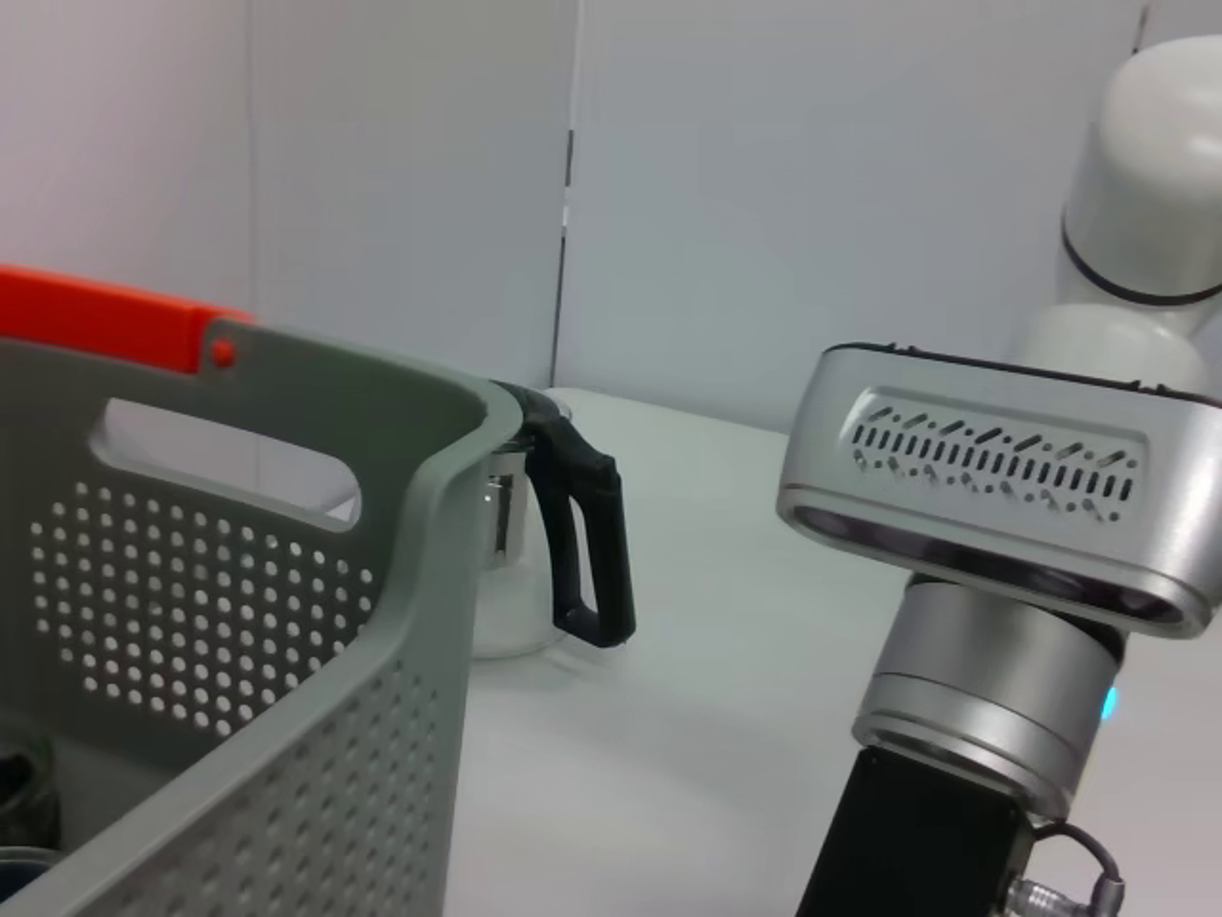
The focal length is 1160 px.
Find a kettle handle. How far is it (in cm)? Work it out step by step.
Pixel: (569, 472)
Edges: (554, 405), (609, 645)
Apparent span = √((609 − 554)² + (645 − 405)²) = 246 px
Real span ≈ 11.6 cm
Depth = focal length × real span ÷ apparent span = 1160 × 11.6 ÷ 246 = 54.7 cm
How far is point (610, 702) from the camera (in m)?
0.542
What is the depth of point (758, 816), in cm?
47.5
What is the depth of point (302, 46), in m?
0.600
